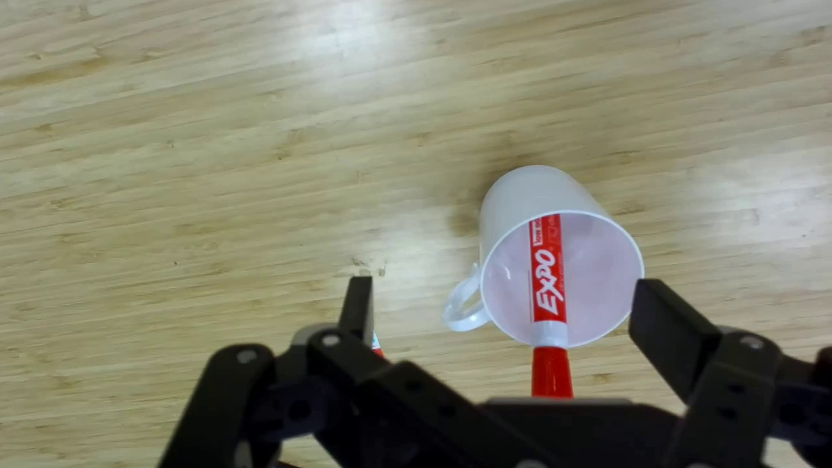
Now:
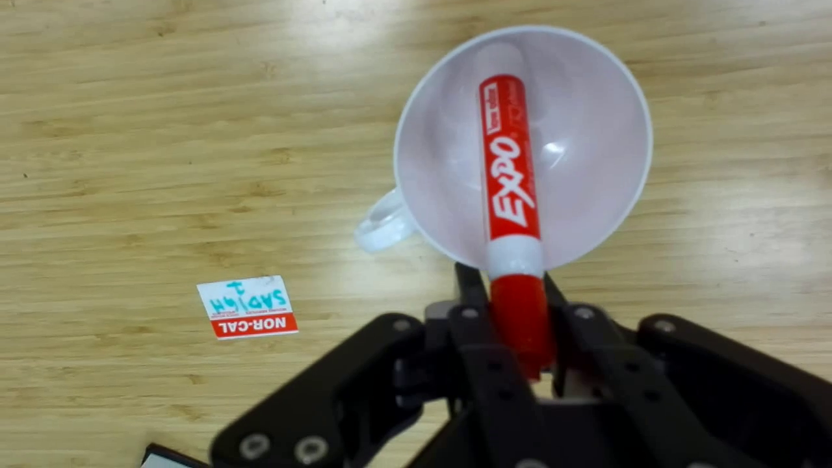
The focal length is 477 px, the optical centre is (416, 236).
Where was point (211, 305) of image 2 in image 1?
hidden
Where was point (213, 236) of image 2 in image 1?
[318, 295]
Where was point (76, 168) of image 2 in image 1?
[214, 254]
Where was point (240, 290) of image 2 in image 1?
hidden
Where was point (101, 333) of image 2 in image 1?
hidden
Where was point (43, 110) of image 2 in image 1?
[191, 216]
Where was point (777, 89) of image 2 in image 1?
[738, 162]
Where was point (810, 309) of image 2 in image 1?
[785, 315]
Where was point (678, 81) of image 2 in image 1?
[663, 162]
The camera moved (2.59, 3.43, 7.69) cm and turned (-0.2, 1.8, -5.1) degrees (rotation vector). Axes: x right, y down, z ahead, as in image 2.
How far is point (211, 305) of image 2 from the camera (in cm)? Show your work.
Same point in image 1: hidden, so can't triangulate
Depth ≈ 27.7 cm
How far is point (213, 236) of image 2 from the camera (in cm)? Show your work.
Same point in image 1: (318, 295)
Lens distortion: small
With the camera's turn undone = (318, 295) rotated by (0.2, -1.8, 5.1) degrees = (298, 284)
Disparity in x = 298 - 213 = 85 px
Pixels from centre = 298 - 416 = -118 px
Depth = (focal length × move right - pixels from centre × move ahead) / disparity = (477 × 2.59 - (-118) × 7.69) / 85 = (1235.43 - (-907.42)) / 85 = 2142.85 / 85 = 25.2 cm
